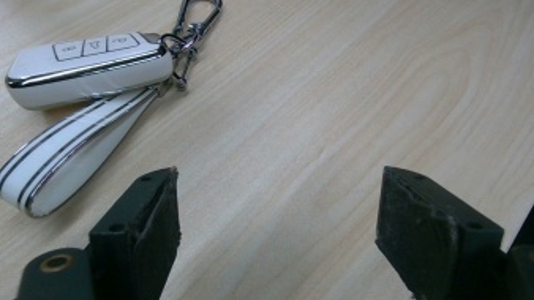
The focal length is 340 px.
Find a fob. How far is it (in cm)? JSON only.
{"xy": [65, 73], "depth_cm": 13.8}
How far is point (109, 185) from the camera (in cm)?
14.1
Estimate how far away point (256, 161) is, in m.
0.15
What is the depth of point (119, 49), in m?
0.14
